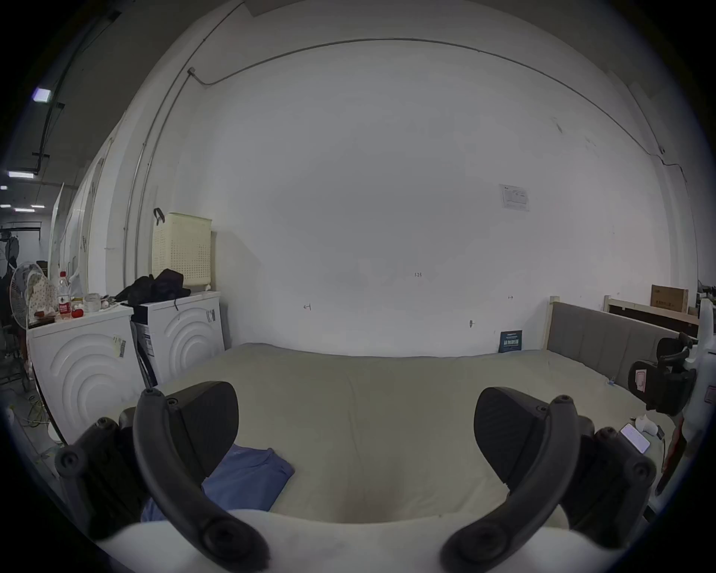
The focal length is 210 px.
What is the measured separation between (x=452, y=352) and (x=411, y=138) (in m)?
1.349

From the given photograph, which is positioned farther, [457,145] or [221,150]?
[221,150]

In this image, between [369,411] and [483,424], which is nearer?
[483,424]

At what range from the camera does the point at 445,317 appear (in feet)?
3.794

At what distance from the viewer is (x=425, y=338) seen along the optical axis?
1175mm

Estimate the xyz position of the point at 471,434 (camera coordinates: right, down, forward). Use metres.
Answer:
(0.339, 0.441, 0.473)

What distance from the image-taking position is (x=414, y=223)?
1.141 metres

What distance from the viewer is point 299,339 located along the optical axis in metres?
1.266

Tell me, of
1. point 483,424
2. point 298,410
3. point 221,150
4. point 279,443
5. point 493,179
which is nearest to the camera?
point 483,424

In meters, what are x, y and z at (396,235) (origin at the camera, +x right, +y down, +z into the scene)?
(0.215, -0.294, 1.157)

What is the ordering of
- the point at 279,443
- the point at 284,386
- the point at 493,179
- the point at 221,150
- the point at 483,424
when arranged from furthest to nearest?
the point at 221,150
the point at 493,179
the point at 284,386
the point at 279,443
the point at 483,424

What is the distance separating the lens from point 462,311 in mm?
1143

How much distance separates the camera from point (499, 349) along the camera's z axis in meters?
1.121

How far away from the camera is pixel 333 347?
4.066 ft

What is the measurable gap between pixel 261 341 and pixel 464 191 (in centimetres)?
161.0

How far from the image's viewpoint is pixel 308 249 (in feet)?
4.010

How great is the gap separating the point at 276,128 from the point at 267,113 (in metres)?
0.209

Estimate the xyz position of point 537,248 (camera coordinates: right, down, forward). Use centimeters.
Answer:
(118.1, -25.7, 105.1)

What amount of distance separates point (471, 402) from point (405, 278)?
0.731m

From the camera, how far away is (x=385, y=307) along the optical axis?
1.192m

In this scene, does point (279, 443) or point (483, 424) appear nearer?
point (483, 424)

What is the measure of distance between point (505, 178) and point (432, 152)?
524mm

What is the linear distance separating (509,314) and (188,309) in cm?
188.6
